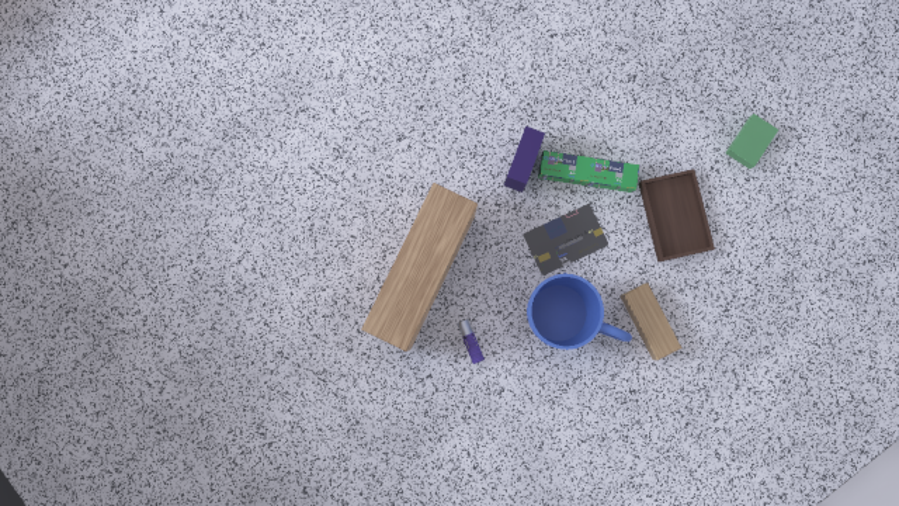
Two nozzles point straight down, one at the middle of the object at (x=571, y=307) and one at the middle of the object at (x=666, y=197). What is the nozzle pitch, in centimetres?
around 18 centimetres
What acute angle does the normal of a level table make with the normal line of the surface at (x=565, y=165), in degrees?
around 0 deg
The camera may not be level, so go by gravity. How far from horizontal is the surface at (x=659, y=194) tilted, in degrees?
around 0 deg
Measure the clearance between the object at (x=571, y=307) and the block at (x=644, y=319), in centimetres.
around 2 centimetres
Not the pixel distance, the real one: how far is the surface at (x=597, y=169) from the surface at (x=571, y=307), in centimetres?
around 16 centimetres
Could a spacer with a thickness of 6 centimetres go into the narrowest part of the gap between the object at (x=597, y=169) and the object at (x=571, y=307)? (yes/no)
yes
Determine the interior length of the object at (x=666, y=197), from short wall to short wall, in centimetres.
around 9 centimetres
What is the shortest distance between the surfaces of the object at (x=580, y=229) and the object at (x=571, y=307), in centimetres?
around 1 centimetre
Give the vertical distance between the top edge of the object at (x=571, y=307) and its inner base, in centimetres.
around 6 centimetres
